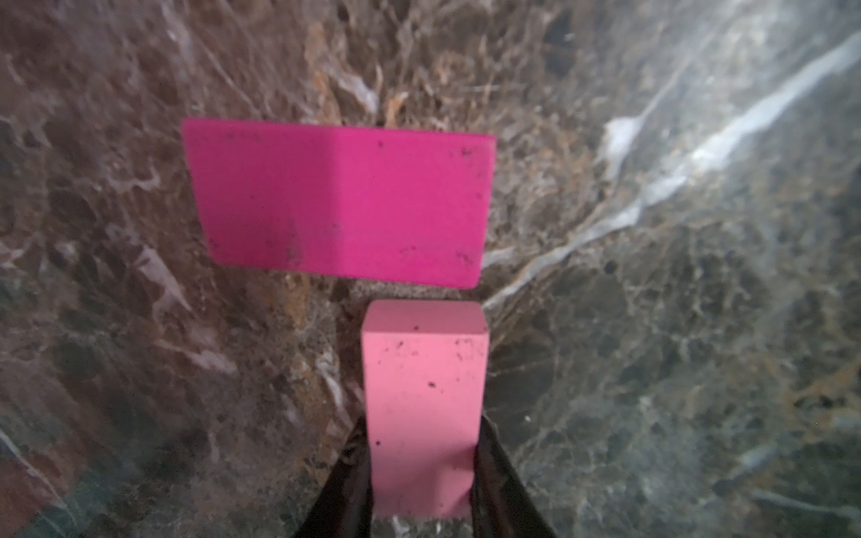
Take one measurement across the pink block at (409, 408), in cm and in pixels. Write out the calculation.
True size ≈ 2.9 cm
Edge pixels: (366, 407), (481, 410)
Size in pixels = √((481 − 366)² + (410 − 407)²) = 115 px
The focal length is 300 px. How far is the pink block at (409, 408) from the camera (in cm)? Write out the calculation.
Distance = focal length × true size ÷ size in pixels = 300 × 2.9 ÷ 115 = 7.6 cm
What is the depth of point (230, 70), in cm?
6.7
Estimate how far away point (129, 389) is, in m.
0.110
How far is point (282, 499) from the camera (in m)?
0.123
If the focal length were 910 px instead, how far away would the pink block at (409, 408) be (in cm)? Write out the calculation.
Distance = focal length × true size ÷ size in pixels = 910 × 2.9 ÷ 115 = 22.9 cm
